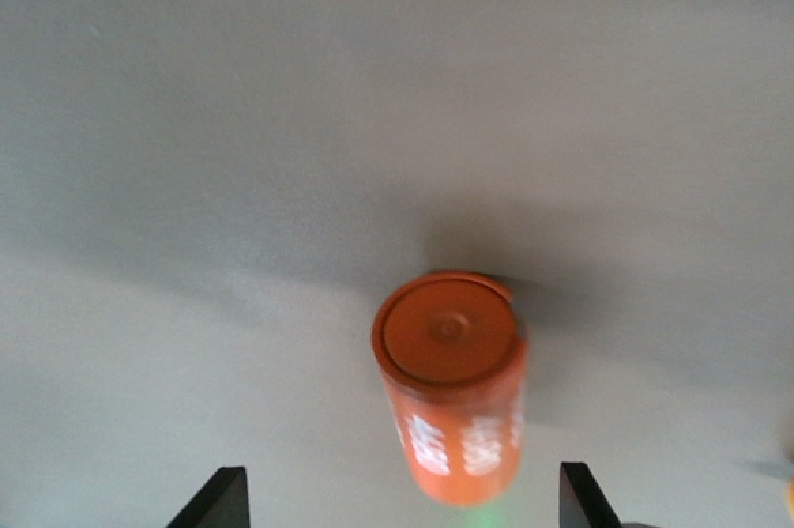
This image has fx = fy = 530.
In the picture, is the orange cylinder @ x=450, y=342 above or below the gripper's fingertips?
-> Above.
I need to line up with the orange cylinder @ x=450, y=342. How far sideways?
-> Right 0.013 m.
